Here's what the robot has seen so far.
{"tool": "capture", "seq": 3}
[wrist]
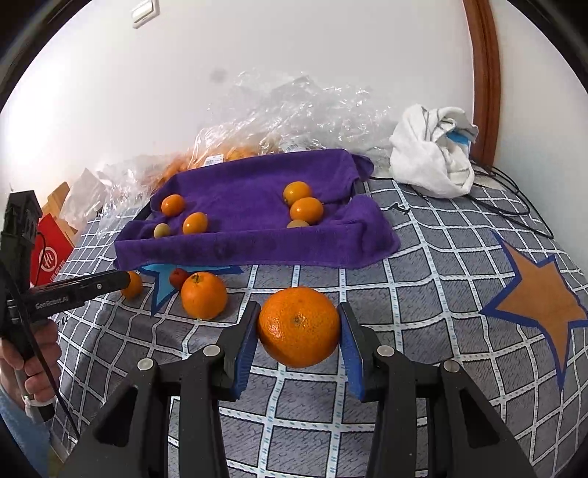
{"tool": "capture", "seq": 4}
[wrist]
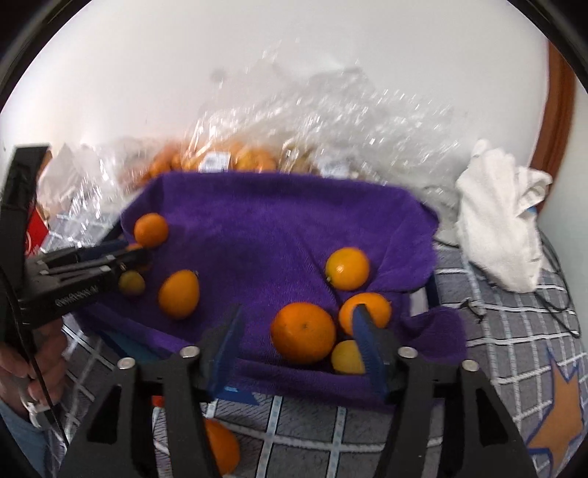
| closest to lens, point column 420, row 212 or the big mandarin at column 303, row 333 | The big mandarin at column 303, row 333 |
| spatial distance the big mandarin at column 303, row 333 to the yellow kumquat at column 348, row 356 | 0.032m |
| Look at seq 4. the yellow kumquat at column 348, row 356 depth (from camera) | 0.122m |
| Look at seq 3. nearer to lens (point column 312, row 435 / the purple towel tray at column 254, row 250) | Point column 312, row 435 |
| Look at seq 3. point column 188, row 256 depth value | 0.230m |
